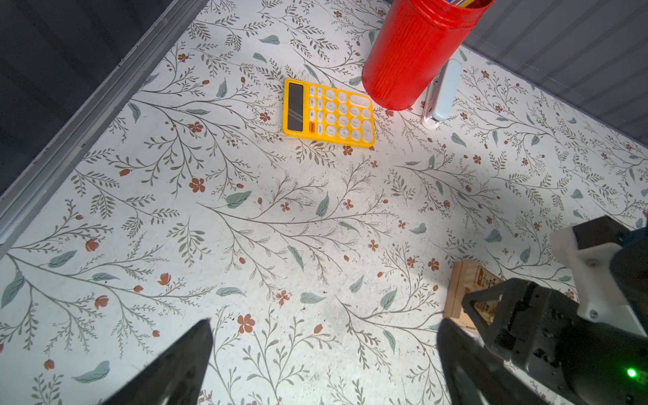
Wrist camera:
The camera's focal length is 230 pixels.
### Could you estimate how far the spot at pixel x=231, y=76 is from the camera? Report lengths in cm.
The camera is separated from the spot at pixel x=231, y=76 by 33.1 centimetres.

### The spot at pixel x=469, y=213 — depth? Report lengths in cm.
Measured from the camera, the spot at pixel x=469, y=213 is 36.1 centimetres away.

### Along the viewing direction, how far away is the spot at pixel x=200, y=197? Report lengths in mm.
The spot at pixel x=200, y=197 appears at a camera distance of 278 millimetres.

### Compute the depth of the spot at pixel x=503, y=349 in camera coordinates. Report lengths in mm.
The range from the camera to the spot at pixel x=503, y=349 is 195 millimetres.

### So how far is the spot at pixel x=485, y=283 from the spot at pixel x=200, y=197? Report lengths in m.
The distance separating the spot at pixel x=485, y=283 and the spot at pixel x=200, y=197 is roughly 0.366 metres.

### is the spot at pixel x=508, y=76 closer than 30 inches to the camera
Yes.

